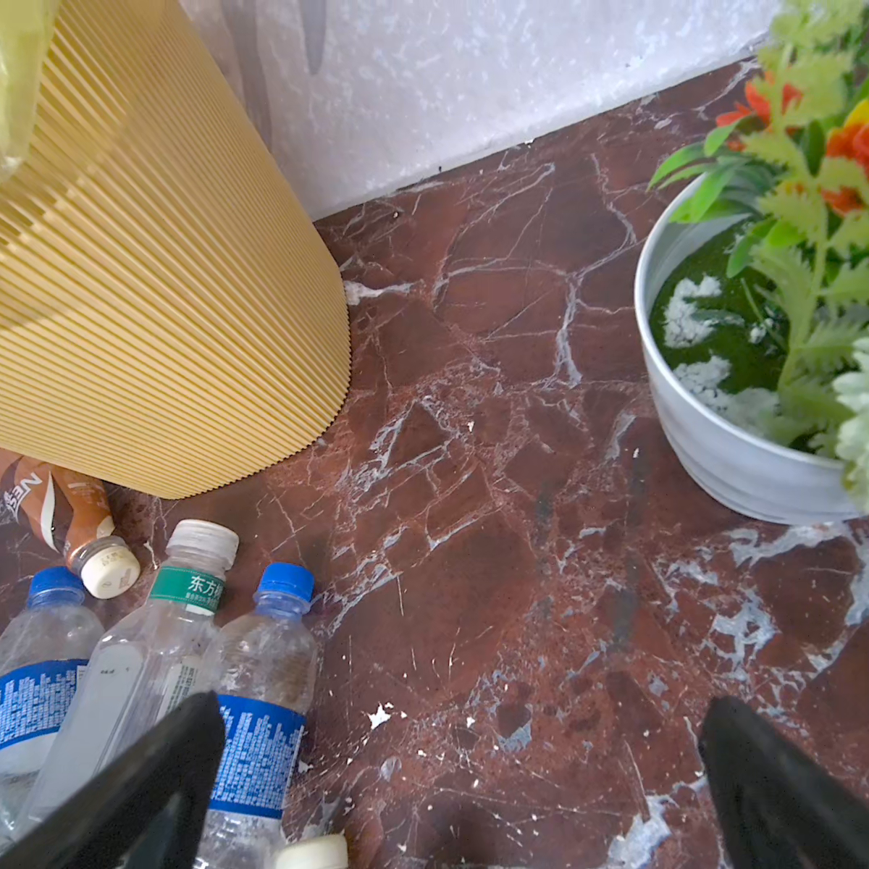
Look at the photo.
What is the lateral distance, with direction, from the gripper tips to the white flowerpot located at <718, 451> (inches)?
3.6 inches right
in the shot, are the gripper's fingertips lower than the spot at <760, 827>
no
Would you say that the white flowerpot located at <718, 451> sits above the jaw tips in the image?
yes
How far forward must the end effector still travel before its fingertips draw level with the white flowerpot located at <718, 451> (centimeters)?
about 8.4 centimeters
